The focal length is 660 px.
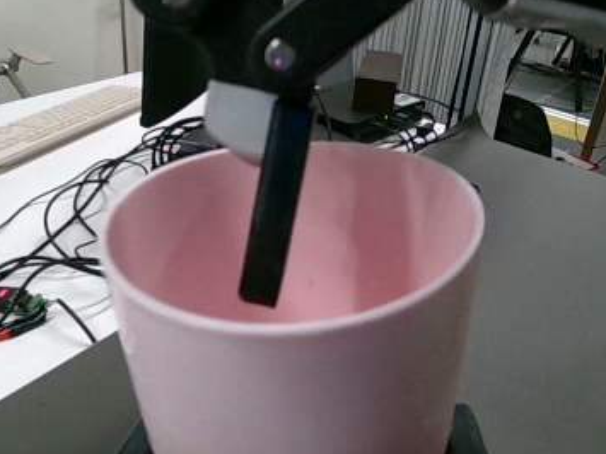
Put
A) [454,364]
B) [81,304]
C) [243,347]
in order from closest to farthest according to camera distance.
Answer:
[243,347], [454,364], [81,304]

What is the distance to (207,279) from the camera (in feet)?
0.49

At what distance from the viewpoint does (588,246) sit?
38.59 inches

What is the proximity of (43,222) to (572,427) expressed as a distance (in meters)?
0.72

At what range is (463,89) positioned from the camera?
1339 millimetres

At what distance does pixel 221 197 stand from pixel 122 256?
0.03m

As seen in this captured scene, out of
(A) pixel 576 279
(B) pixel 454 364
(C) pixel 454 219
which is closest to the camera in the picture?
(B) pixel 454 364

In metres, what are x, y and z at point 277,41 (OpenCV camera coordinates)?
(-0.004, -0.033, 0.118)

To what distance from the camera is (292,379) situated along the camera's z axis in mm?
92

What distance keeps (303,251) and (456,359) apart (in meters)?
0.06

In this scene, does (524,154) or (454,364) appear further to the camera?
(524,154)

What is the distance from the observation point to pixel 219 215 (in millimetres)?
147

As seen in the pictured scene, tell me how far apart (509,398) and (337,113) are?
0.71m

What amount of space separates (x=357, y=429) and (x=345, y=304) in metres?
0.06

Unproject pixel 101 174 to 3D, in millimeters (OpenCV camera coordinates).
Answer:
(-314, -82, 1063)

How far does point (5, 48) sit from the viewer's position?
7.701 ft

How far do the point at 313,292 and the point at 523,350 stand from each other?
65.7 centimetres

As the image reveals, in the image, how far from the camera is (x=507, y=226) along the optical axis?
3.332ft

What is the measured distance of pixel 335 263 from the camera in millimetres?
157

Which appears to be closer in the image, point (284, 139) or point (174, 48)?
point (284, 139)

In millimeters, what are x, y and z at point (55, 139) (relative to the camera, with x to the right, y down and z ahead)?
(-418, -149, 1150)

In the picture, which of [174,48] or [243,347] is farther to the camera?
[174,48]

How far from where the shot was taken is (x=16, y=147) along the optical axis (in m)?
1.09
